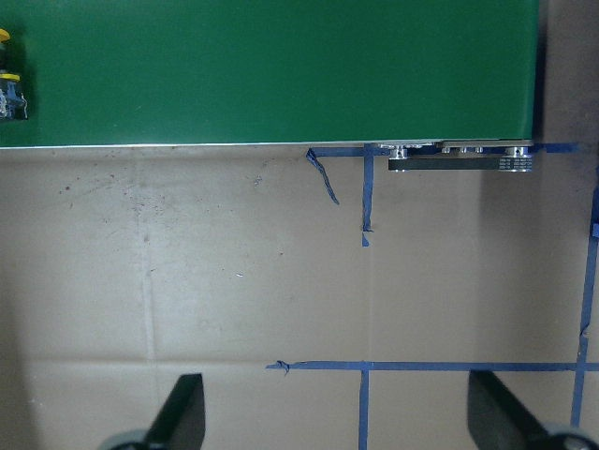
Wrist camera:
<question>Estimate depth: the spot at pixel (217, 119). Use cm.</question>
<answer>39.0 cm.</answer>
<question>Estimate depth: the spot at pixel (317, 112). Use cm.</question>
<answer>38.5 cm.</answer>
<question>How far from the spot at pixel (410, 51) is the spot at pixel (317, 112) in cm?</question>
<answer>9.4 cm.</answer>
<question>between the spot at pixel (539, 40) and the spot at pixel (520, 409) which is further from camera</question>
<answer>The spot at pixel (539, 40).</answer>
